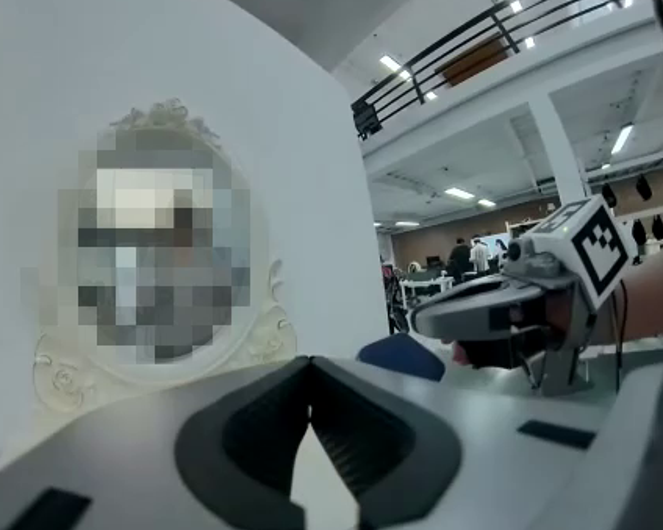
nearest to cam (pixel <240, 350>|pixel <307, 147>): pixel <240, 350>
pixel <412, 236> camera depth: 672.0 centimeters
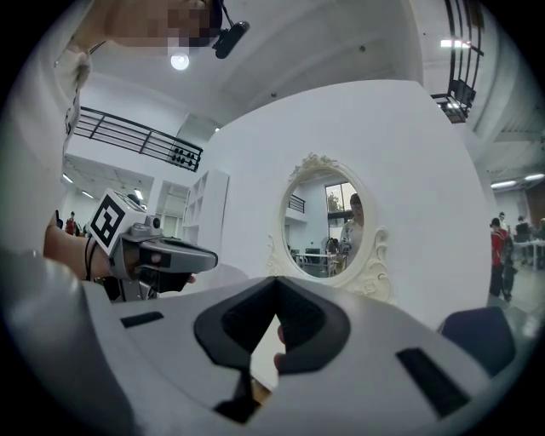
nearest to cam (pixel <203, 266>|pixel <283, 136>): pixel <203, 266>
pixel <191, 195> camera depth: 166.9 centimeters
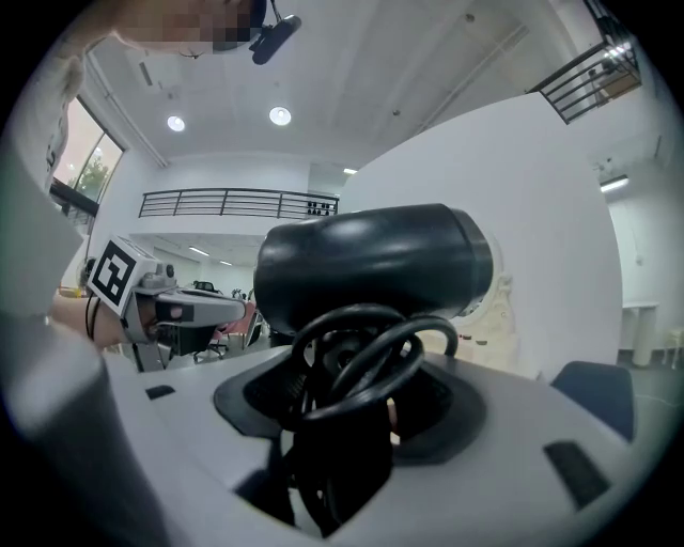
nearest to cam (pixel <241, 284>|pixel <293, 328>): pixel <293, 328>
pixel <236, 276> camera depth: 551.3 centimeters
